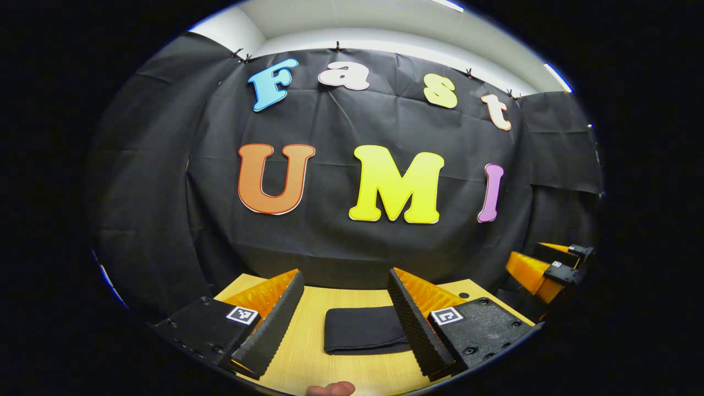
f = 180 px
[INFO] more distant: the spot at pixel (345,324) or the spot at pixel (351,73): the spot at pixel (351,73)
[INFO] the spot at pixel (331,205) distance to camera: 60.1 centimeters
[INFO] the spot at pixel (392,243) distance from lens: 61.2 centimeters
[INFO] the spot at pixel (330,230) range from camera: 60.3 centimeters
